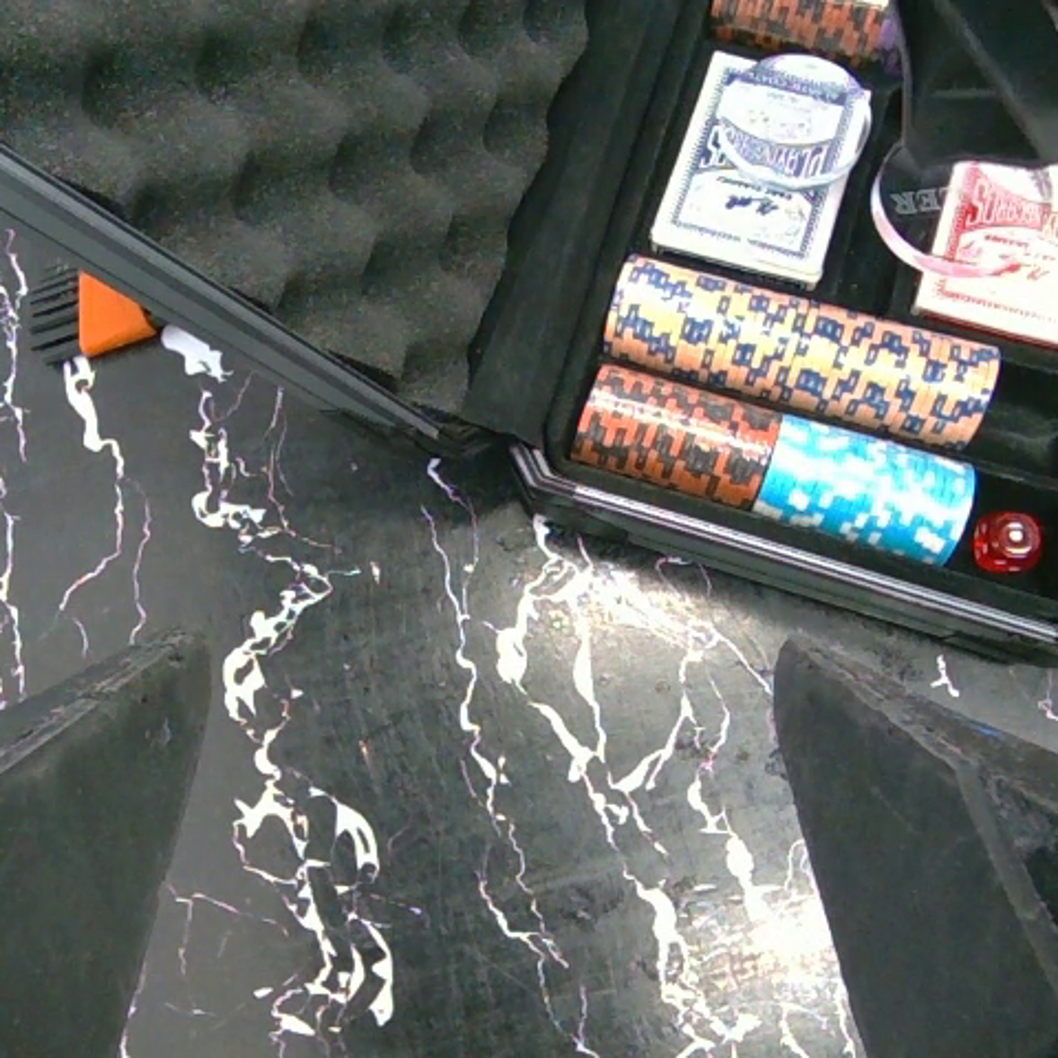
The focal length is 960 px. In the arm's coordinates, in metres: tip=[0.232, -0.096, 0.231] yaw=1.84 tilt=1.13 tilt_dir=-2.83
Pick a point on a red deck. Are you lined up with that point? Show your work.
Red deck: pixel (1030, 219)
Spot straight below the gripper: (545, 731)
Offset right in the image ≈ 0.186 m
Offset up in the image ≈ 0.184 m
Image right, in the arm's axes = (cos(yaw), sin(yaw)) = (cos(1.84), sin(1.84)) = (-0.266, 0.964)
Image up, in the arm's axes = (-sin(yaw), cos(yaw)) = (-0.964, -0.266)
Move = offset right * image right + offset up * image up = 0.186 * (-0.266, 0.964) + 0.184 * (-0.964, -0.266) = (-0.227, 0.130) m
New position = tip + move = (0.232, -0.096) + (-0.227, 0.130) = (0.005, 0.034) m
Distance to move = sqrt((-0.227)^2 + 0.130^2) = 0.262 m
Lined up (within 0.02 m)? 0.262 >= 0.02, so no
